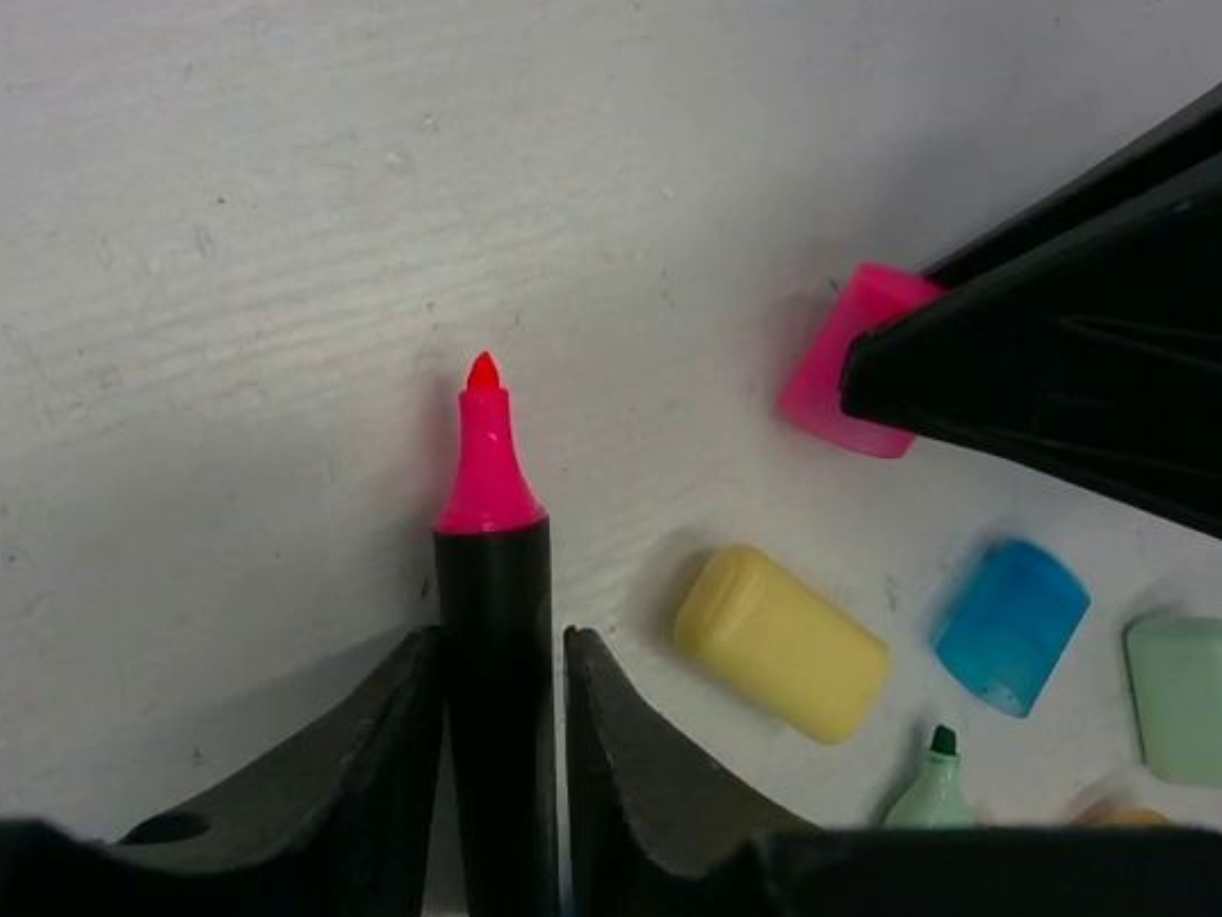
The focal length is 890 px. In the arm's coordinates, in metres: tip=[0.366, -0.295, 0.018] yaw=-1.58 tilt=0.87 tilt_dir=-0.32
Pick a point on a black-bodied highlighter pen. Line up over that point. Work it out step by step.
Black-bodied highlighter pen: pixel (491, 534)
Spot straight below the gripper: (514, 649)
Error right in the picture ≈ -0.008 m
Error up in the picture ≈ 0.020 m
Picture right, in the arm's axes = (cos(yaw), sin(yaw)) = (cos(-1.58), sin(-1.58)) = (-0.009, -1.000)
Picture up, in the arm's axes = (-sin(yaw), cos(yaw)) = (1.000, -0.009)
Move = error right × picture right + error up × picture up = -0.008 × (-0.009, -1.000) + 0.020 × (1.000, -0.009) = (0.020, 0.008) m
Goal = tip + move = (0.366, -0.295) + (0.020, 0.008) = (0.386, -0.287) m
Distance to move = √(0.020² + 0.008²) = 0.022 m
Lined up before moving (within 0.02 m)? 0.022 ≥ 0.02, so no
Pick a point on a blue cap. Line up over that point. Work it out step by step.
Blue cap: pixel (1017, 610)
Spot straight below the gripper: (514, 649)
Error right in the picture ≈ 0.112 m
Error up in the picture ≈ 0.002 m
Picture right, in the arm's axes = (cos(yaw), sin(yaw)) = (cos(-1.58), sin(-1.58)) = (-0.009, -1.000)
Picture up, in the arm's axes = (-sin(yaw), cos(yaw)) = (1.000, -0.009)
Move = error right × picture right + error up × picture up = 0.112 × (-0.009, -1.000) + 0.002 × (1.000, -0.009) = (0.001, -0.112) m
Goal = tip + move = (0.366, -0.295) + (0.001, -0.112) = (0.367, -0.407) m
Distance to move = √(0.001² + (-0.112)²) = 0.112 m
Lined up before moving (within 0.02 m)? 0.112 ≥ 0.02, so no
